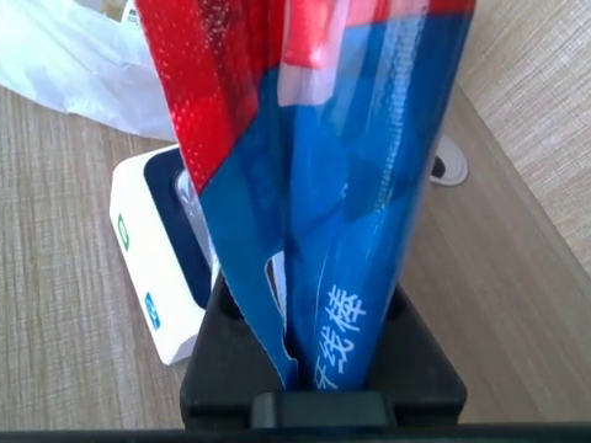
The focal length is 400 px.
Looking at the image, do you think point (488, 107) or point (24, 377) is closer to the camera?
point (24, 377)

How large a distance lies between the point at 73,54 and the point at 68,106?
38mm

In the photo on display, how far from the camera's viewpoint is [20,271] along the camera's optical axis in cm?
19.7

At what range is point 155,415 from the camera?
189mm

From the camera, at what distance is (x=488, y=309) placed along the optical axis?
29.3 cm

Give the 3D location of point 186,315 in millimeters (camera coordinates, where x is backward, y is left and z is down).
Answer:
(-162, 45, 39)

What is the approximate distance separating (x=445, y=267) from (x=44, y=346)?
0.843 ft

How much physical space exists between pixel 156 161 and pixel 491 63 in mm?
339

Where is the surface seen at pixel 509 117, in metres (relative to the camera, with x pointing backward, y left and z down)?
(-0.380, -0.191, -0.093)

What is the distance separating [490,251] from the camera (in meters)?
0.32

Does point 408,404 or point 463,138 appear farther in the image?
point 463,138

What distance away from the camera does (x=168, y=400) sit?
0.636ft

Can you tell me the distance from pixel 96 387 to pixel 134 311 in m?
0.04

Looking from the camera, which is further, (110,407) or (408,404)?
(110,407)

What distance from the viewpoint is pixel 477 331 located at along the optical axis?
281 millimetres

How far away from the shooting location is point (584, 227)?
336 millimetres

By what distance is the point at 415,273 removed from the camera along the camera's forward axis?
0.29 m
